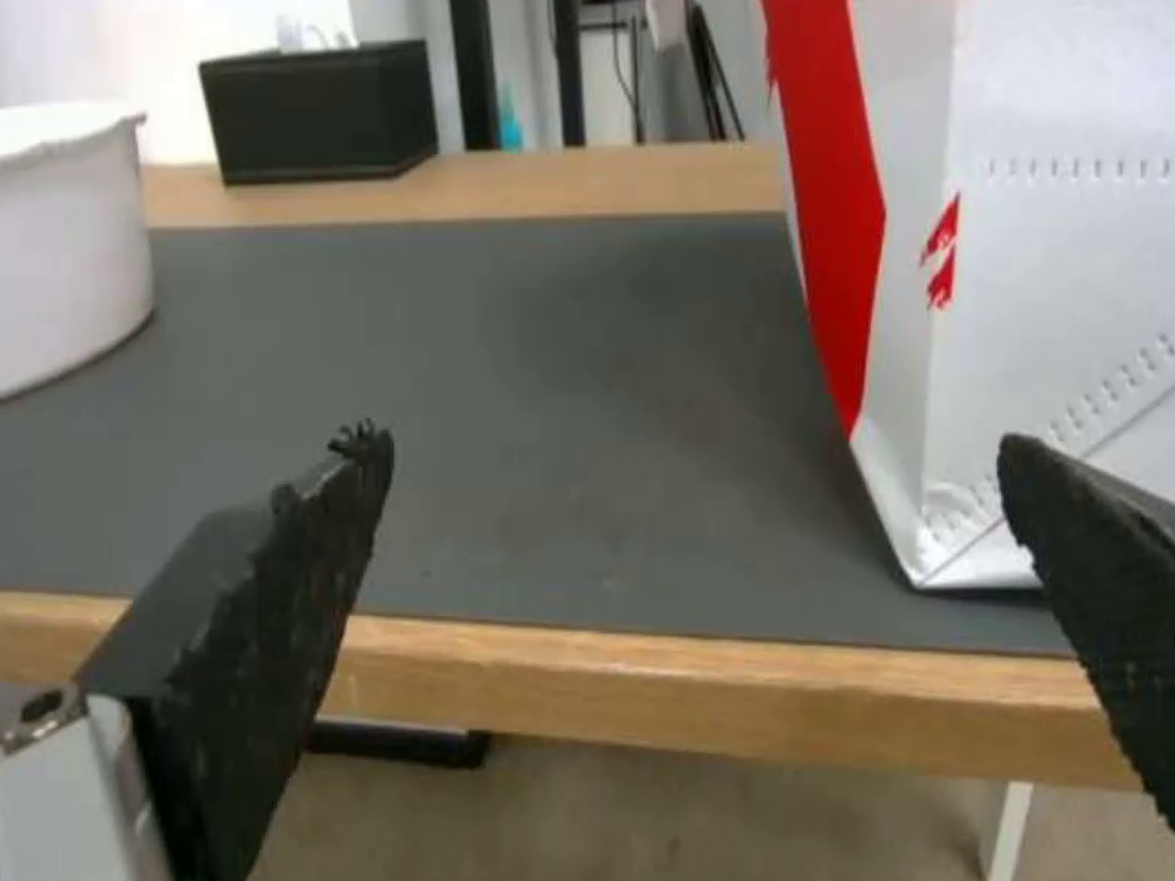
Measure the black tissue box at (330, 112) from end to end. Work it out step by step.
Physical span ≈ 22.9 cm
Edges: (211, 122), (432, 105)
Span in pixels = √((432 - 211)² + (122 - 105)²) = 222 px
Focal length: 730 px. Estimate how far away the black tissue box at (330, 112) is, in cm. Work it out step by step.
Depth = focal length · physical span / span in pixels = 730 · 22.9 / 222 = 75.3 cm
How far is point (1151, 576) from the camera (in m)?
0.090
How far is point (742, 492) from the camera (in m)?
0.308
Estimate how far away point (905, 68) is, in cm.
20.5
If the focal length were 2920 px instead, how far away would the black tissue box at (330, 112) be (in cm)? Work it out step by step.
Depth = focal length · physical span / span in pixels = 2920 · 22.9 / 222 = 301.2 cm
